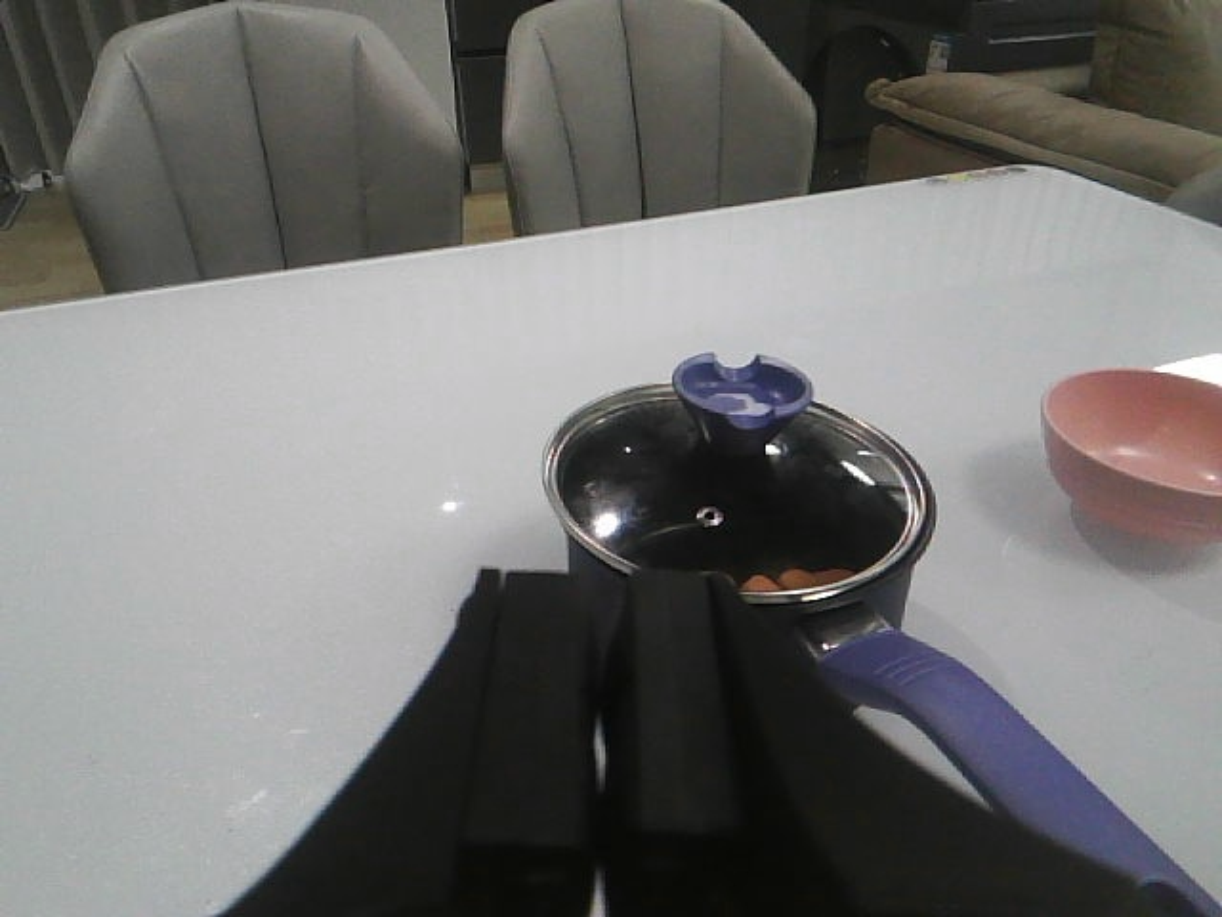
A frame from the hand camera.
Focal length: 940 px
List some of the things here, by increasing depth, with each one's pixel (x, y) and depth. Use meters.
1. black pot with blue handle: [820, 518]; 0.390 m
2. pink bowl: [1137, 451]; 0.570 m
3. gray chair: [231, 138]; 1.216 m
4. gray chair: [615, 109]; 1.387 m

